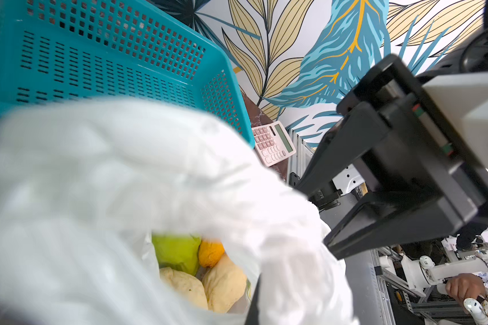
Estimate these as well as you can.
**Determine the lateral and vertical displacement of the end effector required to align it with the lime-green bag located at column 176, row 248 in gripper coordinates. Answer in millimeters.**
left by 127 mm, down by 120 mm

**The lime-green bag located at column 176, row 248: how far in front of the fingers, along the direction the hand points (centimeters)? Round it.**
13 cm

